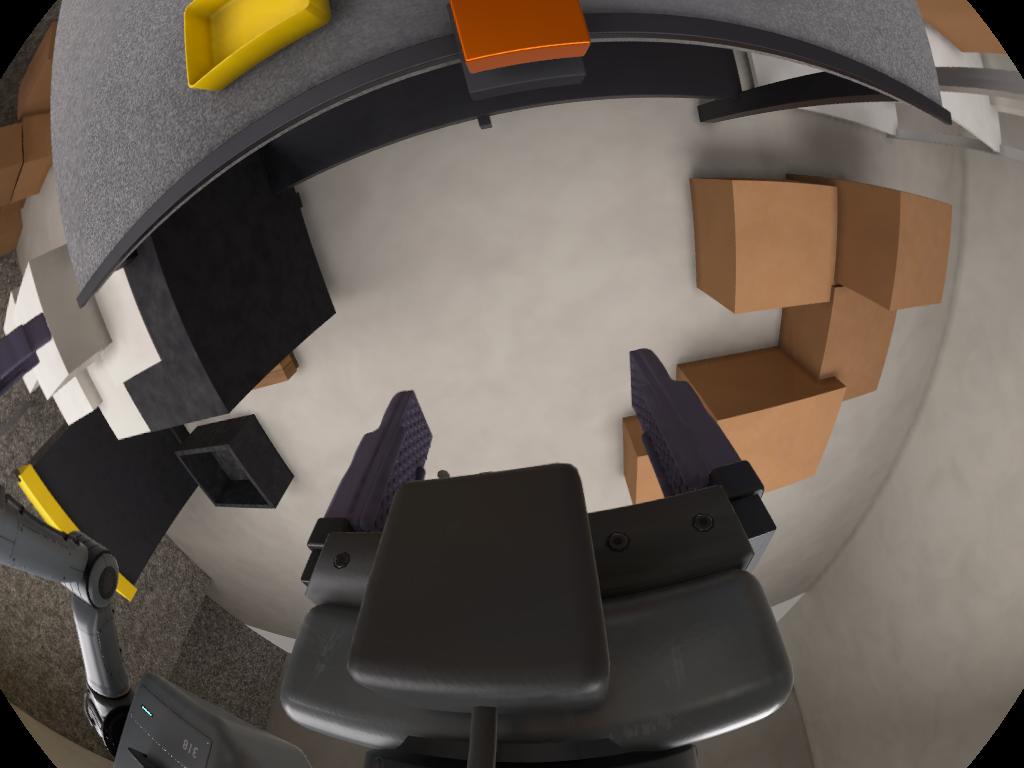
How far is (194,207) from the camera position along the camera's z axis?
0.496m

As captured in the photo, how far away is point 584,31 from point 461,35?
3.18 inches

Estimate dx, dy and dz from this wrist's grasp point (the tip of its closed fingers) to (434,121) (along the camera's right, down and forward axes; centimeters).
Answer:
(-19.5, -64.9, 54.4)

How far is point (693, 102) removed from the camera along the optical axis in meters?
0.821

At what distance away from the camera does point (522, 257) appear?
113.8cm

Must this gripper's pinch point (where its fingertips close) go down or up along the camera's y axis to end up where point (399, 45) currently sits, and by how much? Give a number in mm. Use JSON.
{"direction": "up", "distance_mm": 316}

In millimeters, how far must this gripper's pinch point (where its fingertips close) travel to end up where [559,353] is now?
1180

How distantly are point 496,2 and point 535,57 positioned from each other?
5.1cm

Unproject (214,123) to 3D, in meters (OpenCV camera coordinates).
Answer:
(-0.336, -0.294, 0.226)

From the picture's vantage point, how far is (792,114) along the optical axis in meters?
0.769

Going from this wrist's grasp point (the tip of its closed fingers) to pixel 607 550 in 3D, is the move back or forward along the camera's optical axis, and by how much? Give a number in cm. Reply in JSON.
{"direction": "back", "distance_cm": 9.7}

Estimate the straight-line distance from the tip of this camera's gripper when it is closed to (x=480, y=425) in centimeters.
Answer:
135.8

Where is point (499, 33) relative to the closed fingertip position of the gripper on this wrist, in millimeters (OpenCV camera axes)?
(-14, -233, -4)

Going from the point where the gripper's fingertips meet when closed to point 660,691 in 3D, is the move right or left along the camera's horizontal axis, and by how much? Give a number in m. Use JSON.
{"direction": "right", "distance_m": 0.016}

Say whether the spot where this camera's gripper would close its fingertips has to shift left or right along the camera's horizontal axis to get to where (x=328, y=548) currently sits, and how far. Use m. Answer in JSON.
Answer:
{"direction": "left", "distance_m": 0.050}

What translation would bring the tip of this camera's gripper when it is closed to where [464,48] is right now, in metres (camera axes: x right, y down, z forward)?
(-0.036, -0.224, 0.002)

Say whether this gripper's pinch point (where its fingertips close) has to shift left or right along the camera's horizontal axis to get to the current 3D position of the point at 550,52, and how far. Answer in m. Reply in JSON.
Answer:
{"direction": "right", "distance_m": 0.021}

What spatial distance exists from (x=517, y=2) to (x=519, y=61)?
4.7 cm

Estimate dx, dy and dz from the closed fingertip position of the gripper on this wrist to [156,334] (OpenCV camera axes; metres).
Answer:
(-0.773, -0.112, 0.340)

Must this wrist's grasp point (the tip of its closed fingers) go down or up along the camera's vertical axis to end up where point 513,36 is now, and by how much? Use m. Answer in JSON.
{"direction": "up", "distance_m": 0.231}
